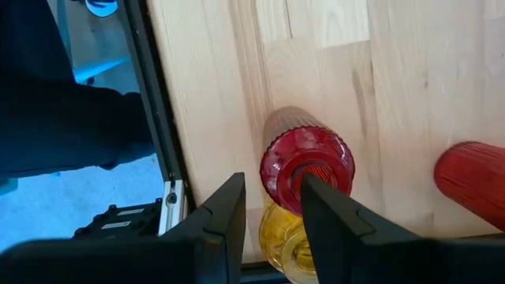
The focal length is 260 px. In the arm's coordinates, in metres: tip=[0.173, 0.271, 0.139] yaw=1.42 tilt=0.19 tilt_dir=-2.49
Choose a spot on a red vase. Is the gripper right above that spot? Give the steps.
Red vase: at (305, 149)
Going straight down, the gripper lands at: (278, 174)
Error right in the picture ≈ 0.012 m
Error up in the picture ≈ 0.012 m
Picture right, in the arm's axes = (cos(yaw), sin(yaw)) = (cos(1.42), sin(1.42)) = (0.150, 0.989)
Picture up, in the arm's axes = (-sin(yaw), cos(yaw)) = (-0.989, 0.150)
Move = error right × picture right + error up × picture up = 0.012 × (0.150, 0.989) + 0.012 × (-0.989, 0.150) = (-0.010, 0.014) m
Target = tip + move = (0.173, 0.271) + (-0.010, 0.014) = (0.163, 0.285) m
Distance to move = √((-0.010)² + 0.014²) = 0.017 m
Lined up (within 0.02 m)? 0.017 < 0.02, so yes
